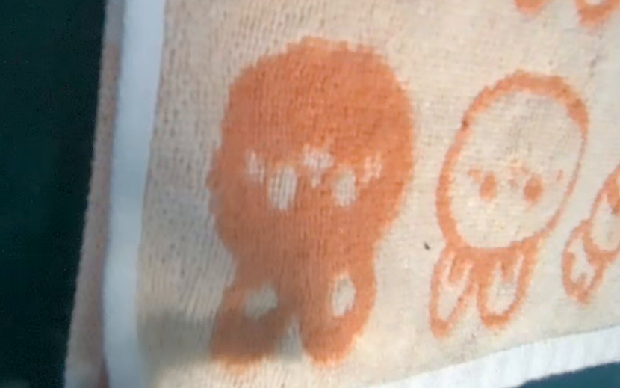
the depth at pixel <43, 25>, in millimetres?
68
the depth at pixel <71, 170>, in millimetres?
79
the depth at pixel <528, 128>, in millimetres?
125
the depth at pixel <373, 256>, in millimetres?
112
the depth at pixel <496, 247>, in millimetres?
135
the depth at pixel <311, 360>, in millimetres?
112
